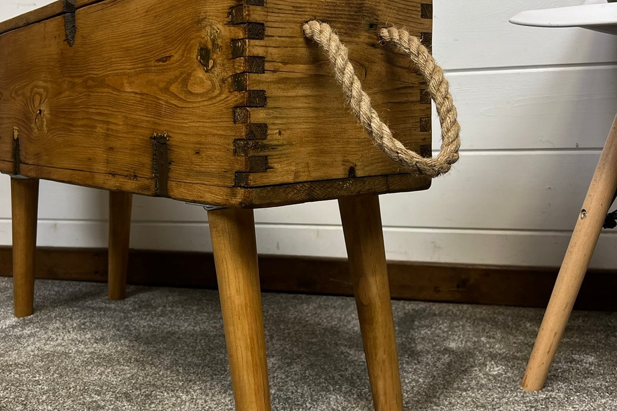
Guess how far the tapered wooden leg at pixel (244, 332) is from the lens. Give it in centimetres. Digits only.

100.8

Work out how far the tapered wooden leg at pixel (244, 332) is from the rustic wooden box at pixel (214, 76). Give it in centimetres. Digits only.

27.1

